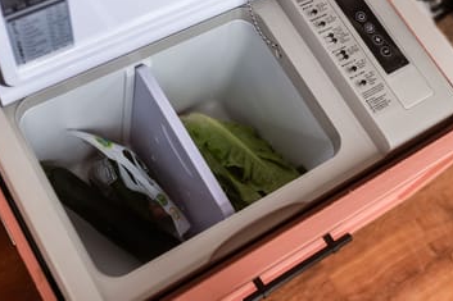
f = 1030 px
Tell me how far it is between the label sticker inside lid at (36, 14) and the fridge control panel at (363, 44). 0.44m
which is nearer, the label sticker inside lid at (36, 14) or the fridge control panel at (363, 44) the label sticker inside lid
